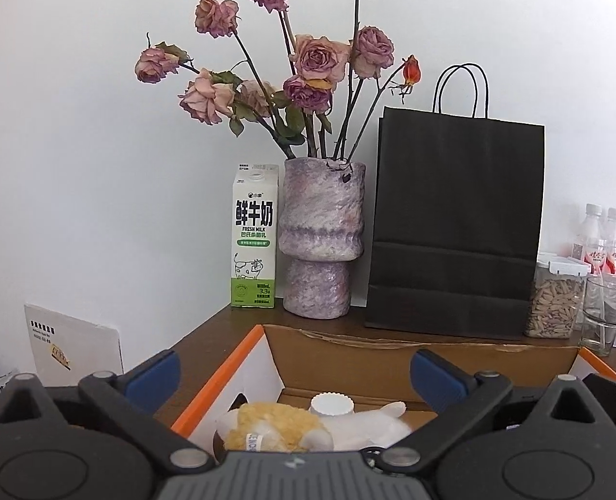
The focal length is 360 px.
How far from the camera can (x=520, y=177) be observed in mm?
456

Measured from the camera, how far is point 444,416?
0.073 m

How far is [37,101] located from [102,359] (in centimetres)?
75.5

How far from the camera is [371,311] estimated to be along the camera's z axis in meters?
0.531

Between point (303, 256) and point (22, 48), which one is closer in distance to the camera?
point (303, 256)

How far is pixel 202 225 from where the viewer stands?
2.281ft

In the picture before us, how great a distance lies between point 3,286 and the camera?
2.934 feet

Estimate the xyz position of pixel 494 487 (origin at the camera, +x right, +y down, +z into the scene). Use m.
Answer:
(0.032, 0.040, 0.045)

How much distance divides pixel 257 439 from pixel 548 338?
21.29 inches

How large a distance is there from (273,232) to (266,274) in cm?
6.9

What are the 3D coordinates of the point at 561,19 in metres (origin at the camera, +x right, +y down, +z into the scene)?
(0.512, -0.469, 0.477)

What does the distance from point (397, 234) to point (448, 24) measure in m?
0.418

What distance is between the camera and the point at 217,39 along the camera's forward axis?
2.061 feet

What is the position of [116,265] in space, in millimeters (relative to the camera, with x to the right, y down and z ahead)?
(-443, 32, 758)

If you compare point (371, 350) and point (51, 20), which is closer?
point (371, 350)

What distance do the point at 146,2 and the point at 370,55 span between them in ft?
2.008

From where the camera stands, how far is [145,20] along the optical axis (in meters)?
0.651

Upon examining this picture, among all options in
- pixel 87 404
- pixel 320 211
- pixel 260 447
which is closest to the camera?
pixel 87 404

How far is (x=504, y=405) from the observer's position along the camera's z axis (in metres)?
0.083

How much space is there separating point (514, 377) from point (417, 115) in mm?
382

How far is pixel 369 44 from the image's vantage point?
1.329 ft

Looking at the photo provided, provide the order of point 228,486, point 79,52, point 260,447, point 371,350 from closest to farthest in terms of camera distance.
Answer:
point 228,486 < point 260,447 < point 371,350 < point 79,52

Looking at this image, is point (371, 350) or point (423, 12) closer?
point (371, 350)
